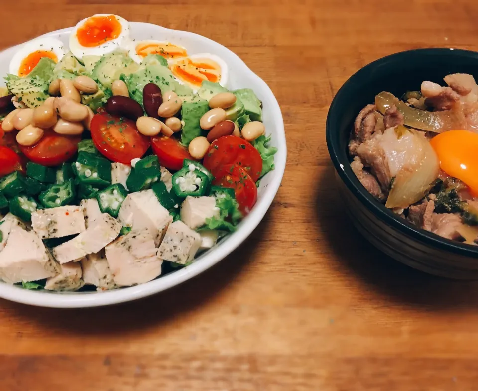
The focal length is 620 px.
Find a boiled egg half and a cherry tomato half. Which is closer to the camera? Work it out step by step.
Boiled egg half: pixel (99, 35), depth ≈ 48.0 cm
Cherry tomato half: pixel (52, 149), depth ≈ 38.9 cm
Depths: 38.9 < 48.0
Closer to the camera: cherry tomato half
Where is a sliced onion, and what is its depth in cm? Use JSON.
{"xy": [422, 115], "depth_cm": 39.7}
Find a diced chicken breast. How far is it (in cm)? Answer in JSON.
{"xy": [88, 240], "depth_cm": 36.0}
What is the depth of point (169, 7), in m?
0.580
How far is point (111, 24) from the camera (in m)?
0.485
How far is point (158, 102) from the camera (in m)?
0.398
